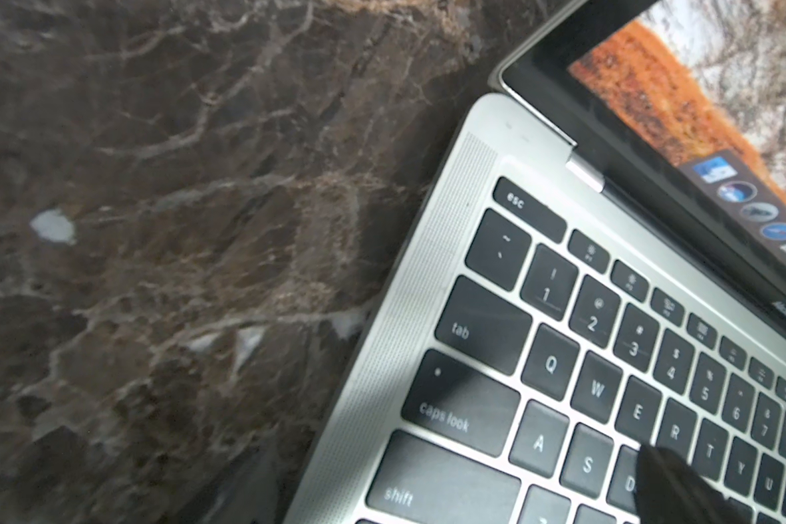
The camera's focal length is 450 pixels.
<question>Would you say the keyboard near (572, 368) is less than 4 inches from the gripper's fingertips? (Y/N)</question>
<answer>Y.</answer>
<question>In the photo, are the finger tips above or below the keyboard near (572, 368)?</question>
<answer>Below.</answer>
